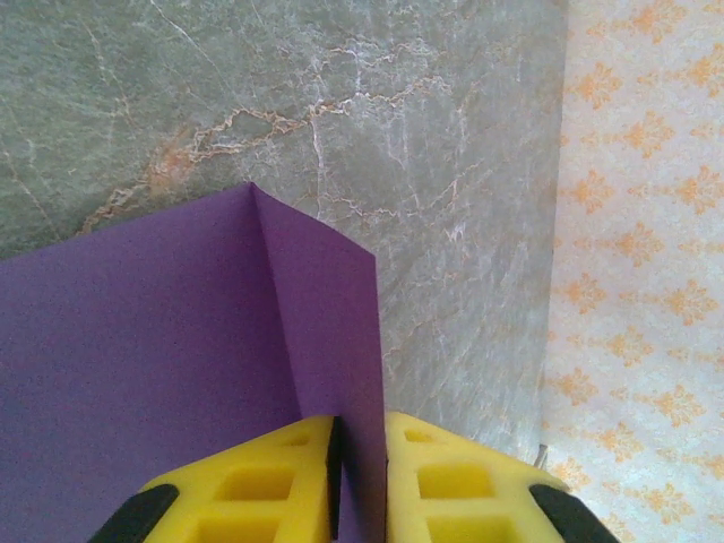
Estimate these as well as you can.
Could you check if the surface at (312, 422) is closer to the camera than 40 mm? no
What's the range from the camera to the surface at (717, 335)? Roughly is fine. approx. 542 mm
As seen in the photo, which lies farther from the camera: the surface at (158, 360) or the surface at (423, 43)? the surface at (423, 43)
Depth estimate for the surface at (468, 310), please. Roughly is fine. approx. 319 mm
